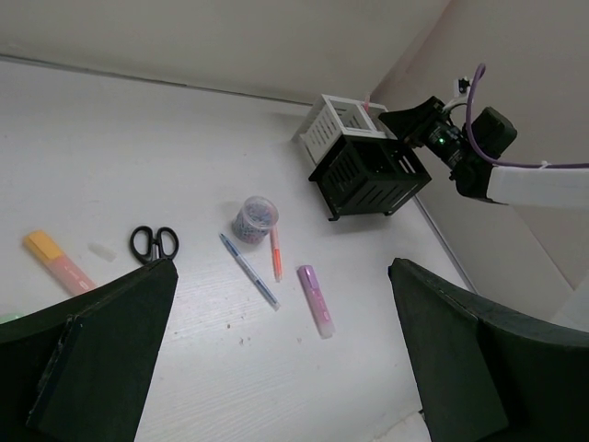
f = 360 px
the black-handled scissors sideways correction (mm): 192 to the left
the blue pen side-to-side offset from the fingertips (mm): 74 to the left
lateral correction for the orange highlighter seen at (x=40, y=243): left
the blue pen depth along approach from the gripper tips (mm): 220
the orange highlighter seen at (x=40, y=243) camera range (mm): 418
